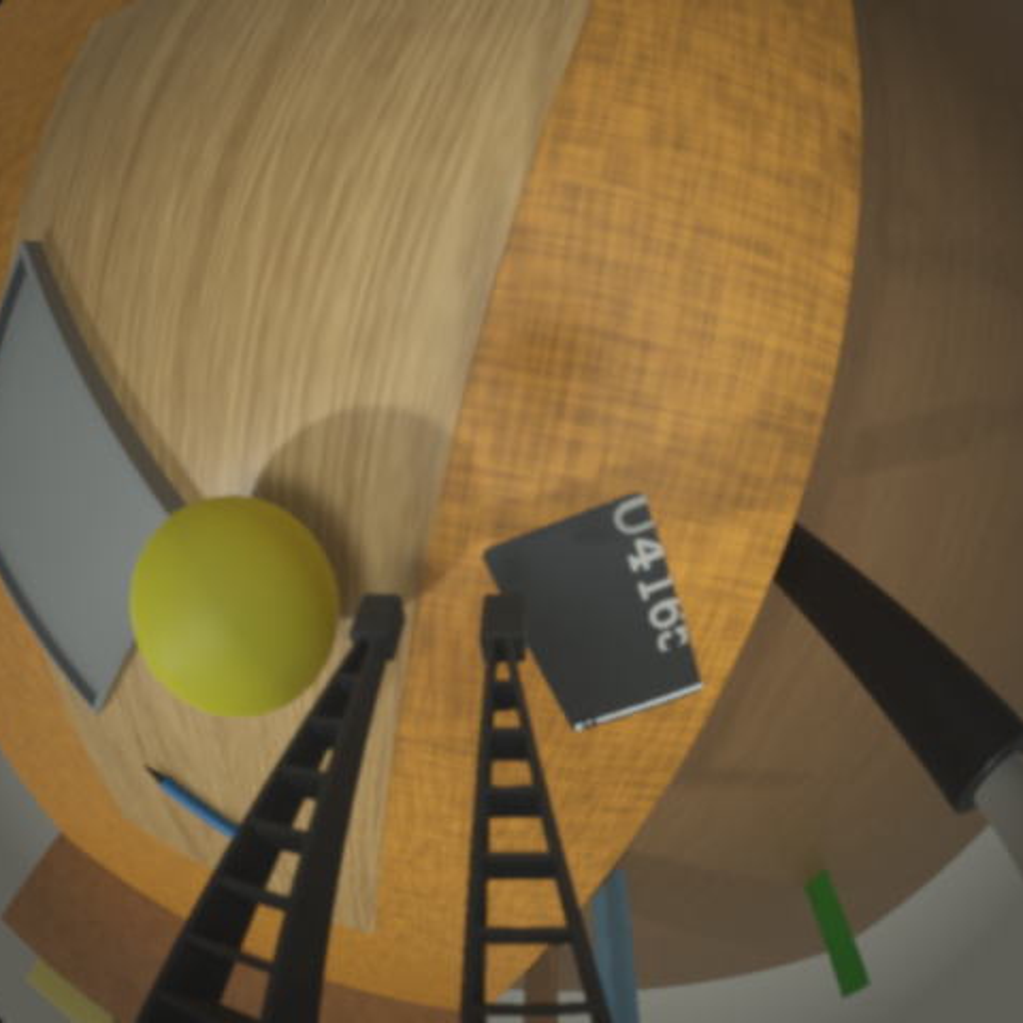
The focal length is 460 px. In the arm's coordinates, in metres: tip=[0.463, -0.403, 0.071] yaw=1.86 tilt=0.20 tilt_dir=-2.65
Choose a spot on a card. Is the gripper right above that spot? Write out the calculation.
Card: pixel (599, 612)
Going straight down, the gripper lands at: (462, 561)
Offset right in the picture ≈ 0.044 m
Offset up in the picture ≈ -0.019 m
Picture right, in the arm's axes = (cos(yaw), sin(yaw)) = (cos(1.86), sin(1.86)) = (-0.285, 0.958)
Picture up, in the arm's axes = (-sin(yaw), cos(yaw)) = (-0.958, -0.285)
Move = offset right × picture right + offset up × picture up = 0.044 × (-0.285, 0.958) + (-0.019) × (-0.958, -0.285) = (0.006, 0.048) m
New position = tip + move = (0.463, -0.403) + (0.006, 0.048) = (0.469, -0.355) m
Distance to move = √(0.006² + 0.048²) = 0.048 m
Lined up (within 0.02 m)? 0.048 ≥ 0.02, so no
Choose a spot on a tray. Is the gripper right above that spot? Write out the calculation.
Tray: pixel (60, 482)
Going straight down, the gripper lands at: (462, 561)
Offset right in the picture ≈ -0.206 m
Offset up in the picture ≈ 0.036 m
Picture right, in the arm's axes = (cos(yaw), sin(yaw)) = (cos(1.86), sin(1.86)) = (-0.285, 0.958)
Picture up, in the arm's axes = (-sin(yaw), cos(yaw)) = (-0.958, -0.285)
Move = offset right × picture right + offset up × picture up = -0.206 × (-0.285, 0.958) + 0.036 × (-0.958, -0.285) = (0.024, -0.208) m
New position = tip + move = (0.463, -0.403) + (0.024, -0.208) = (0.487, -0.611) m
Distance to move = √(0.024² + (-0.208)²) = 0.209 m
Lined up (within 0.02 m)? 0.209 ≥ 0.02, so no
